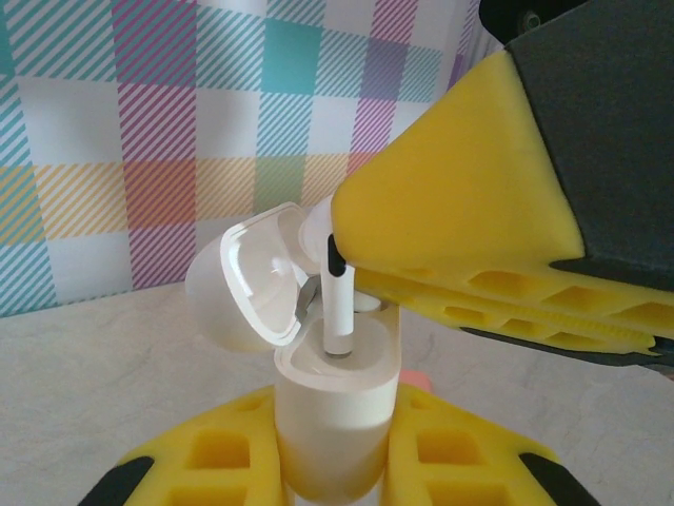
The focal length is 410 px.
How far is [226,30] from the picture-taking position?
0.49 metres

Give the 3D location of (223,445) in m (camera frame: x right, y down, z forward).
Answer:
(-0.019, 0.034, 0.072)

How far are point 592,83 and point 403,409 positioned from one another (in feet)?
0.20

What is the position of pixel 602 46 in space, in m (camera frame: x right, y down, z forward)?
(0.038, -0.029, 0.057)

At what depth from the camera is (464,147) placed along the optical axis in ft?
0.20

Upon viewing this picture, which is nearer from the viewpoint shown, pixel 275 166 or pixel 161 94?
pixel 161 94

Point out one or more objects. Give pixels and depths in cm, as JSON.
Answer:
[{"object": "white earbud", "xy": [338, 312], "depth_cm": 7.7}, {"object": "open charging case", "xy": [335, 422], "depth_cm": 6.6}]

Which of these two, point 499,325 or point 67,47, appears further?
point 67,47

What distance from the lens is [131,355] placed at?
0.44 metres

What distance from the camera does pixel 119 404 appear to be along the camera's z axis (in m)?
0.38

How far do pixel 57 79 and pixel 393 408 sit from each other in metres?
0.49

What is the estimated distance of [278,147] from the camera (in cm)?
60.2

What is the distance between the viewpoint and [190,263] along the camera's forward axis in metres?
0.59

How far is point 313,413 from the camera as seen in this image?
0.07 metres

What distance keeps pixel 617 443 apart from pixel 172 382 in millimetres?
470

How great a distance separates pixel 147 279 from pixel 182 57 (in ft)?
0.95

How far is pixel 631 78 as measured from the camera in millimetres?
55

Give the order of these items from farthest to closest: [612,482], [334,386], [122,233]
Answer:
[122,233] > [612,482] > [334,386]
